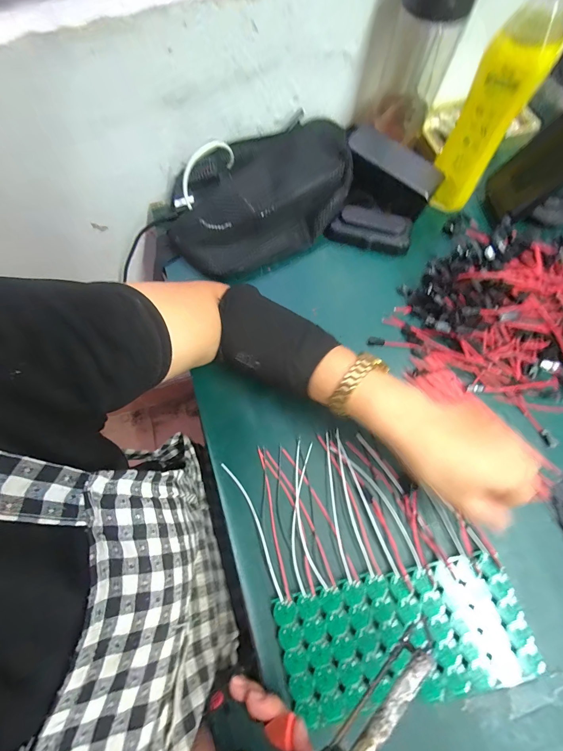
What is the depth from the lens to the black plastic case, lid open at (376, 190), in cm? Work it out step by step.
Edge pixels: (388, 136), (361, 249)
Actual span parallel to the image plane ~ 14.8 cm
Span in pixels = sqrt((388 - 361)**2 + (249 - 136)**2) = 116 px
Focal length ~ 320 px
Depth = focal length * actual span / span in pixels = 320 * 14.8 / 116 = 40.8 cm
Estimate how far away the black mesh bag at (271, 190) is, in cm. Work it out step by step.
Edge pixels: (187, 262), (346, 134)
Actual span parallel to the image plane ~ 25.9 cm
Span in pixels = sqrt((346 - 187)**2 + (262 - 134)**2) = 204 px
Depth = focal length * actual span / span in pixels = 320 * 25.9 / 204 = 40.6 cm
